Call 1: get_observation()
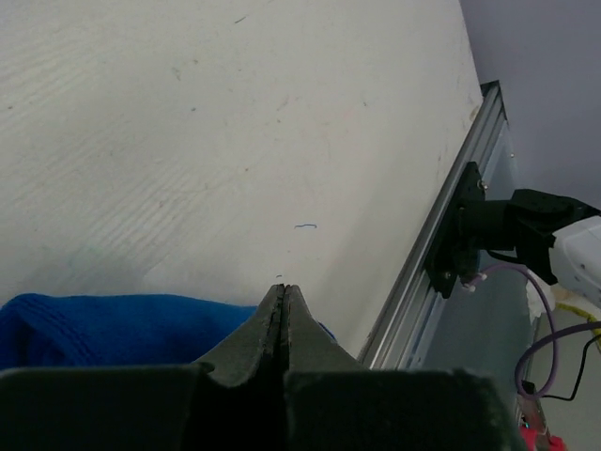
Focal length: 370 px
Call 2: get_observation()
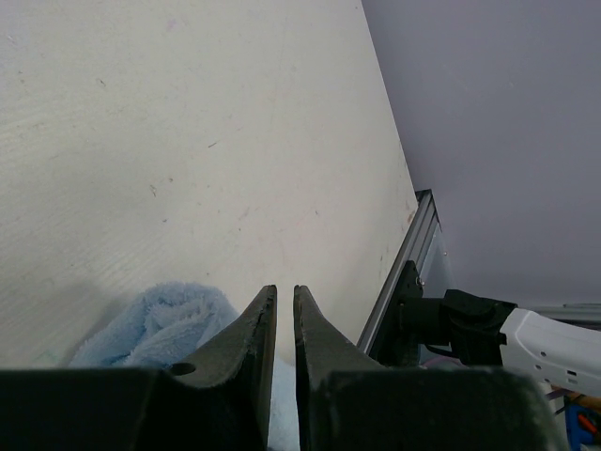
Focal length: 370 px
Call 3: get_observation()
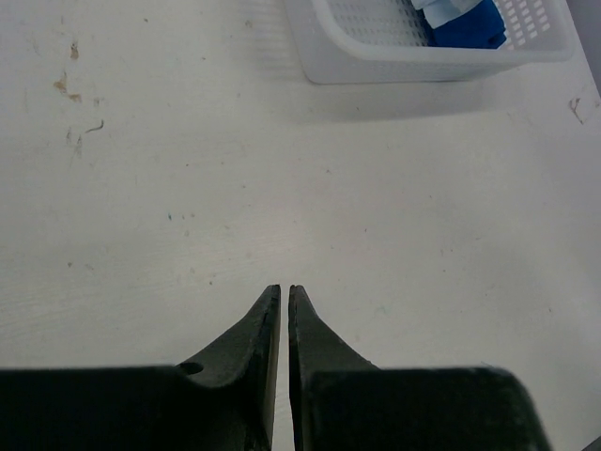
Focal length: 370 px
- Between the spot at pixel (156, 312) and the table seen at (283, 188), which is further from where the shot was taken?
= table seen at (283, 188)
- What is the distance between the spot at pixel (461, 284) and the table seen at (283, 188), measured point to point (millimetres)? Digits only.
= 230
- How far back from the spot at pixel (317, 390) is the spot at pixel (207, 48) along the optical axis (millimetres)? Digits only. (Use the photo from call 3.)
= 310
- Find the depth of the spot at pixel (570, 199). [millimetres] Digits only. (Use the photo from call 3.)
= 532
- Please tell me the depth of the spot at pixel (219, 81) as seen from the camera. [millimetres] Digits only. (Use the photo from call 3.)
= 340
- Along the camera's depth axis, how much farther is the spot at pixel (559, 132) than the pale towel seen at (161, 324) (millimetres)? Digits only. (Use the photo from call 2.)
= 388
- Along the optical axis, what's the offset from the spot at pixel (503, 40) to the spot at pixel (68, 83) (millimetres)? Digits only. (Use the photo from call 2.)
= -347
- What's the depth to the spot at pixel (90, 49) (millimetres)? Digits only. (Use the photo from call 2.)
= 200
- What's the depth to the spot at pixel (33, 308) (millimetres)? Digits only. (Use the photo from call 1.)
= 132
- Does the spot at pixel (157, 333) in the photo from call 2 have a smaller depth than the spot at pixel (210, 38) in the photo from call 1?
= Yes
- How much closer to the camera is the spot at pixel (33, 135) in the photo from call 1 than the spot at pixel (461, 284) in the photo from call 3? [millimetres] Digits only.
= 258
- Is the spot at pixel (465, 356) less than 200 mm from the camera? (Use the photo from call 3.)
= No
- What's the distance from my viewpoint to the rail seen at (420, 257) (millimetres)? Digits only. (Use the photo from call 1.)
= 414
